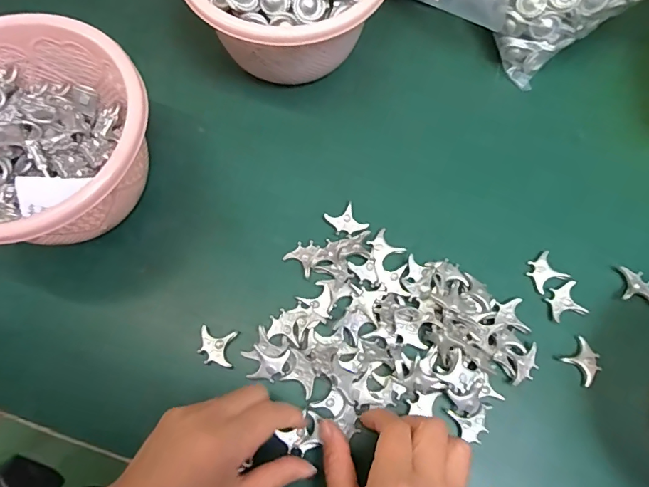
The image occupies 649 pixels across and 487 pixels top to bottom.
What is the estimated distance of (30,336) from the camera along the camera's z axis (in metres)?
0.30

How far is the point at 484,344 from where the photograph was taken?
0.953ft

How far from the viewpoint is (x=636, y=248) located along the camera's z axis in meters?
0.33

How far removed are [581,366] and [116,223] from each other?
33.3cm

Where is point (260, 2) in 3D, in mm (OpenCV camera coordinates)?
(-42, -160, 294)

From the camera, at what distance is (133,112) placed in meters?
0.26

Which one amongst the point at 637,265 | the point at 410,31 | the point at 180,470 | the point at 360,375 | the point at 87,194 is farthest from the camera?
the point at 410,31

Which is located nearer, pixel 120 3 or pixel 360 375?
pixel 360 375

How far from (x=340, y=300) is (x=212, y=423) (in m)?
0.12

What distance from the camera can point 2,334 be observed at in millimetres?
297

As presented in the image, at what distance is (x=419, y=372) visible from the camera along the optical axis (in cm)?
28.4

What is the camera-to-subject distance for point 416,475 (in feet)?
0.76

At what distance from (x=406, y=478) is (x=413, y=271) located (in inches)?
5.33

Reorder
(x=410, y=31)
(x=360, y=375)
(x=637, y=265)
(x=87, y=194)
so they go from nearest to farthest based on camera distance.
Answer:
(x=87, y=194) → (x=360, y=375) → (x=637, y=265) → (x=410, y=31)

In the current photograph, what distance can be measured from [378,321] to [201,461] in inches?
5.56

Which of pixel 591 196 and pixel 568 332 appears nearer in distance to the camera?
pixel 568 332

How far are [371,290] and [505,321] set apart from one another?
0.09m

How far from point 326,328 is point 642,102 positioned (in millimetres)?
320

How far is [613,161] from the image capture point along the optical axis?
0.35m

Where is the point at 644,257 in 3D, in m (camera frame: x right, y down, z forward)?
(0.236, 0.010, 0.327)

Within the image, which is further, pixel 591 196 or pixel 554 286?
pixel 591 196

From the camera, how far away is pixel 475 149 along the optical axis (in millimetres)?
365

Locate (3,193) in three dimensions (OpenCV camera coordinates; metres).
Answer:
(-0.210, -0.033, 0.289)
